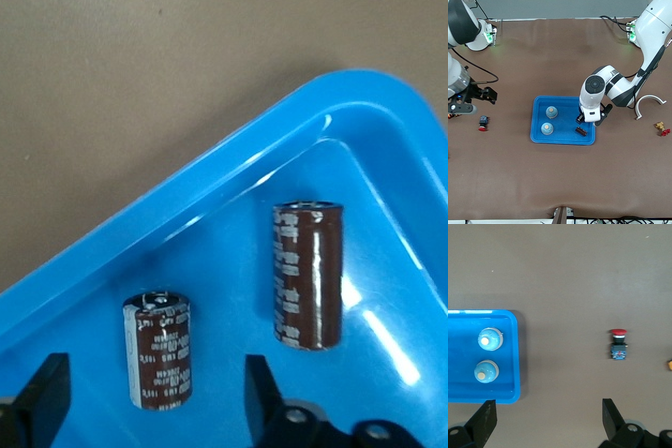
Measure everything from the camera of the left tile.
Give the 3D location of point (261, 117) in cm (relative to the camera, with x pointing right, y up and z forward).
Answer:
(1.4, 4.1, 16.2)

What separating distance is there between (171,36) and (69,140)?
0.066 metres

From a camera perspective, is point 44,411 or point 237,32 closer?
point 44,411

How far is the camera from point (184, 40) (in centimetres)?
18.6

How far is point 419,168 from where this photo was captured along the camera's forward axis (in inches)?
6.88

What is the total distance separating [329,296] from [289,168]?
60mm

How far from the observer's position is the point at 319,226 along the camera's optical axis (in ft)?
0.563

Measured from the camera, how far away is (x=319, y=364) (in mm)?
212

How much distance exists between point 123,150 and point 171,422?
5.52 inches

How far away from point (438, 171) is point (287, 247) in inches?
2.55

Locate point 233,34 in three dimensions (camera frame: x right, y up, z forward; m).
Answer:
(0.004, 0.084, 0.187)

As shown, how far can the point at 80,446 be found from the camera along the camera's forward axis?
209 millimetres

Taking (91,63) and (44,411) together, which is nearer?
(44,411)

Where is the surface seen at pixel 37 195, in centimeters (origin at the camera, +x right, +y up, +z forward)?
(-8.9, 1.4, 19.0)

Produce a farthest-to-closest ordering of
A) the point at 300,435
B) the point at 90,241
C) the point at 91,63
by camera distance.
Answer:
the point at 91,63 → the point at 90,241 → the point at 300,435

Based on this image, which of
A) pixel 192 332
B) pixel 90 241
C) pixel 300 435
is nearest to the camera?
pixel 300 435

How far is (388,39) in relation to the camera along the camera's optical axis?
19.3 centimetres

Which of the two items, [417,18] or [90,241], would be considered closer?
[90,241]

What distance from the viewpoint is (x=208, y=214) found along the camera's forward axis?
19.5cm

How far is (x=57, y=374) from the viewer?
0.137m

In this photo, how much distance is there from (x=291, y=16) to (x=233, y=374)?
0.171 metres

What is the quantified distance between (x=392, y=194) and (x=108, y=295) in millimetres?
140

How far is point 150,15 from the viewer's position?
7.20 inches
